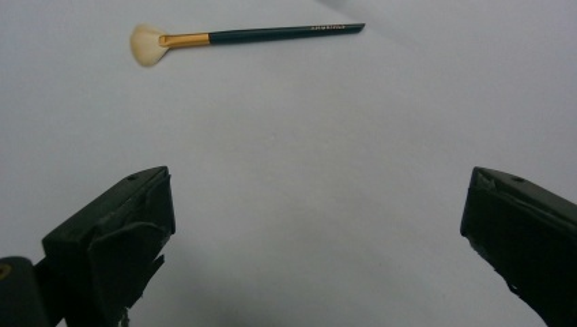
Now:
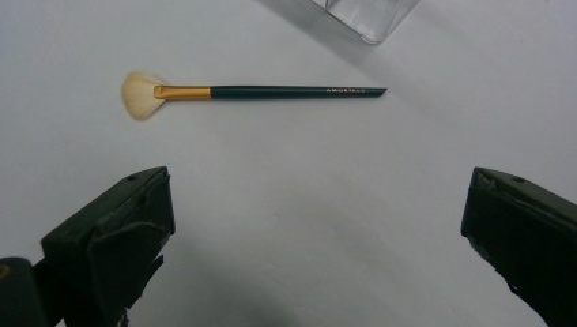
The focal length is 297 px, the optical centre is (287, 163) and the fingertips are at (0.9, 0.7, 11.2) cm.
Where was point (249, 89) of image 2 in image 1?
[243, 33]
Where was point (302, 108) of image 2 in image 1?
[291, 46]
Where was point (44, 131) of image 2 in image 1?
[62, 82]
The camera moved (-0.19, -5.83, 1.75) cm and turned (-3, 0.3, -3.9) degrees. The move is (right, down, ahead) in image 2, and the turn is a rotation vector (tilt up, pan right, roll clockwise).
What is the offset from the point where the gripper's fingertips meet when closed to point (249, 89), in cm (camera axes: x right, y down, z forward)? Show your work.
In image 1: (243, 33)
Lens distortion: small
With the camera's turn undone = (243, 33) rotated by (3, -0.3, 3.9) degrees = (250, 11)
Disparity in y = 11 - 89 = -78 px
Pixels from centre = 11 - 163 = -152 px
Depth = (focal length · move down - pixels from centre · move ahead) / disparity = (297 · (-5.83) - (-152) · 1.75) / (-78) = (-1731.51 - (-266)) / (-78) = -1465.51 / (-78) = 18.8 cm
Right of the camera = (x - centre x) · depth / focal length = (249 - 287) · 18.8 / 297 = -2.4 cm
Down from the camera = (y - centre y) · depth / focal length = (89 - 163) · 18.8 / 297 = -4.7 cm
Offset = (right, down, depth) - fingertips = (-2.4, -4.7, 18.8) - (0.9, 0.7, 11.2) = (-3.3, -5.4, 7.6) cm
Between the fingers? no
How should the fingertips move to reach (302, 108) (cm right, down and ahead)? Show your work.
In image 1: (291, 46)
Lens distortion: small
With the camera's turn undone = (291, 46) rotated by (3, -0.3, 3.9) degrees = (298, 28)
Disparity in y = 28 - 108 = -80 px
Pixels from centre = 28 - 163 = -135 px
Depth = (focal length · move down - pixels from centre · move ahead) / disparity = (297 · (-5.83) - (-135) · 1.75) / (-80) = (-1731.51 - (-236.25)) / (-80) = -1495.26 / (-80) = 18.7 cm
Right of the camera = (x - centre x) · depth / focal length = (302 - 287) · 18.7 / 297 = 0.9 cm
Down from the camera = (y - centre y) · depth / focal length = (108 - 163) · 18.7 / 297 = -3.5 cm
Offset = (right, down, depth) - fingertips = (0.9, -3.5, 18.7) - (0.9, 0.7, 11.2) = (0.0, -4.2, 7.5) cm
Between the fingers? no
